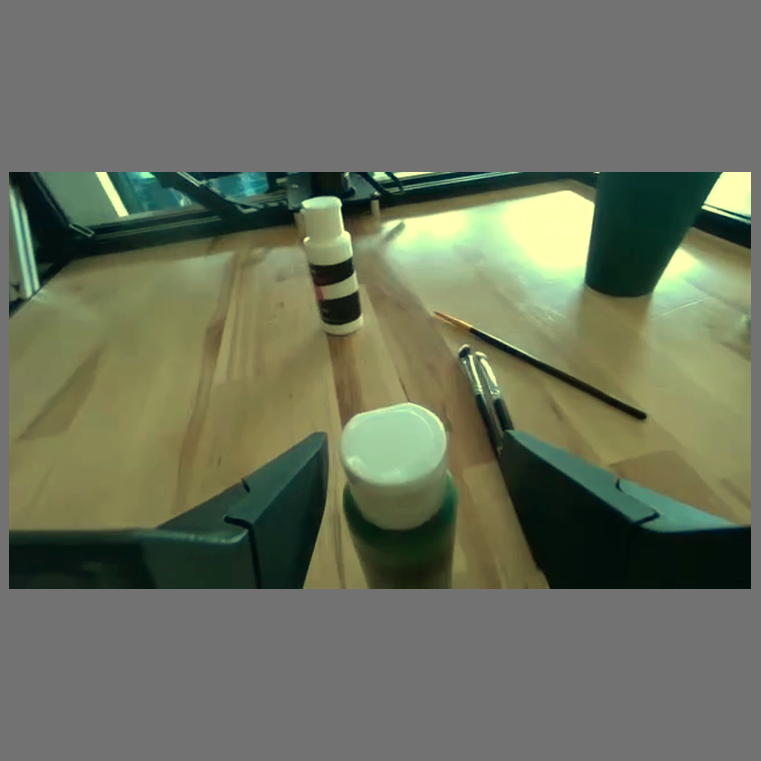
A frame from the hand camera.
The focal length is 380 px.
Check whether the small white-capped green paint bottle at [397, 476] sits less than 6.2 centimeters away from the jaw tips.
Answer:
Yep.
